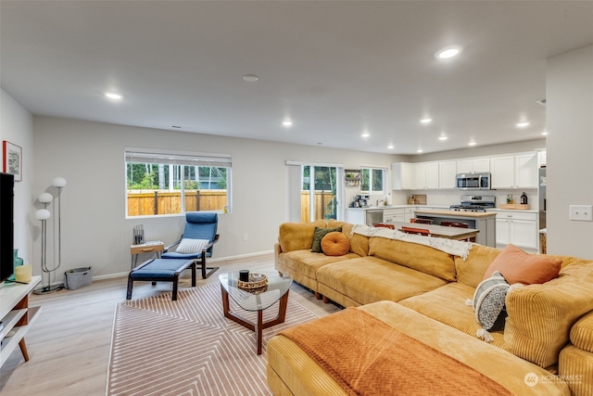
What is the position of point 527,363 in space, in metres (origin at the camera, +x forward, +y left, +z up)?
(1.31, -1.15, -0.82)

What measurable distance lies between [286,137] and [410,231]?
295 centimetres

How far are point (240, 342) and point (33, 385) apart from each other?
4.67 ft

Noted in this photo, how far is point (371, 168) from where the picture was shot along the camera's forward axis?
7469 mm

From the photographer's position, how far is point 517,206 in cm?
587

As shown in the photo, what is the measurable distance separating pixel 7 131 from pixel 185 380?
3.23 metres

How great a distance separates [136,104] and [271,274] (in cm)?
263

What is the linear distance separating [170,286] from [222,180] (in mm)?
2198

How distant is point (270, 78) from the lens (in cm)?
253

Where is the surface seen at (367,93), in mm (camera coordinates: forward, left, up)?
(2949, -791, 1169)

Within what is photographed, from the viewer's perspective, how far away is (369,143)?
19.8ft

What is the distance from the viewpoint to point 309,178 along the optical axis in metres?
6.41

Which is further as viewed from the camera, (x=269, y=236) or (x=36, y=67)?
(x=269, y=236)

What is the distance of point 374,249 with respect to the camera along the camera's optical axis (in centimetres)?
332

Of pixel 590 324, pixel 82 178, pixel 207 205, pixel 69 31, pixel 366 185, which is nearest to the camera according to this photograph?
pixel 590 324

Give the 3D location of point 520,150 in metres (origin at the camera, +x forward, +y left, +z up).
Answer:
(5.88, -4.98, 1.05)

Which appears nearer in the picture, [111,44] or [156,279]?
[111,44]

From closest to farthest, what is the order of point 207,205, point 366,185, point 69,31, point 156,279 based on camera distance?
point 69,31 → point 156,279 → point 207,205 → point 366,185

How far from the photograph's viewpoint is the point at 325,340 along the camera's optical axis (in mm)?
1490

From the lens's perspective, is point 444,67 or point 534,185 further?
point 534,185

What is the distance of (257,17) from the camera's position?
5.34 ft

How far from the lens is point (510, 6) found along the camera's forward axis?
153cm

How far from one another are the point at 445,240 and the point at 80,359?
11.3 feet
